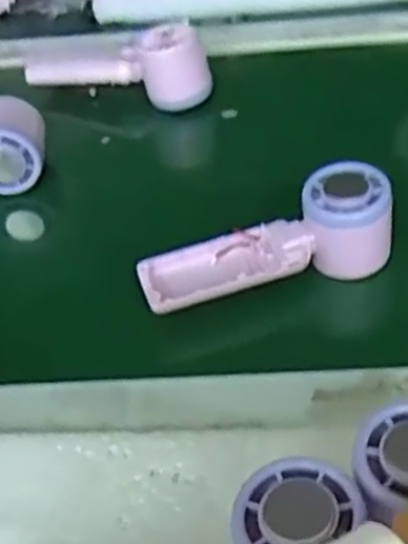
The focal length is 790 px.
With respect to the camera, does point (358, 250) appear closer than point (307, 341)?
Yes

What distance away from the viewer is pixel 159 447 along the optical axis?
41.9cm

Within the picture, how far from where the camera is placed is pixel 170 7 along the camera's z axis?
2.612ft

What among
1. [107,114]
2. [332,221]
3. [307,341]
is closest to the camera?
[332,221]

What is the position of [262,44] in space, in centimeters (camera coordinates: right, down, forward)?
(5.7, -21.6, 76.1)

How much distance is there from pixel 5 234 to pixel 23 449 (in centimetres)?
26.7

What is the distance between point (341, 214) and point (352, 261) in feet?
0.119

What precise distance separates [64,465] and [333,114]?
57.0cm

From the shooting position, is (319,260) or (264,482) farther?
(319,260)

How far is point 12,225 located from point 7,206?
16 millimetres

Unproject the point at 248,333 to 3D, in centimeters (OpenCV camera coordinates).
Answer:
(3.1, 4.2, 54.1)

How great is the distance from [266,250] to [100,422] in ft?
0.496

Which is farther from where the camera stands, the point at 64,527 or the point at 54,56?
the point at 54,56

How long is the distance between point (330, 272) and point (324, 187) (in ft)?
0.184

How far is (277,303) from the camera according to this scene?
0.541 meters

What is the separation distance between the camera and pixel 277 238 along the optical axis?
0.513 m

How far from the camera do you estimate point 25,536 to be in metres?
0.387

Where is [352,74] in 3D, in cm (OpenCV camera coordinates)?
(16.0, -21.1, 84.2)

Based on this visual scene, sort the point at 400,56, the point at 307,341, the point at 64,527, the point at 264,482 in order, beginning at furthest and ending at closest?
the point at 400,56
the point at 307,341
the point at 64,527
the point at 264,482

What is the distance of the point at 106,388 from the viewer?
458 mm

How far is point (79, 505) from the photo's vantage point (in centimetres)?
39.3

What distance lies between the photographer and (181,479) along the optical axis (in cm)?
40.2

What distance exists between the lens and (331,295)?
551 mm
